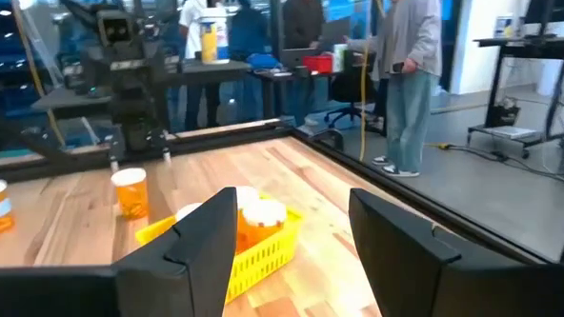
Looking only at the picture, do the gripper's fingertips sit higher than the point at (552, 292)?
Yes.
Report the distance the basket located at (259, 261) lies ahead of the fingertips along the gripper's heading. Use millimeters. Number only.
152
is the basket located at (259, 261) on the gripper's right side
No.
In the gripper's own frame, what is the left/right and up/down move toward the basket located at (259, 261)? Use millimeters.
left 20, then down 159
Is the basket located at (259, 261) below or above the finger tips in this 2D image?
Below.
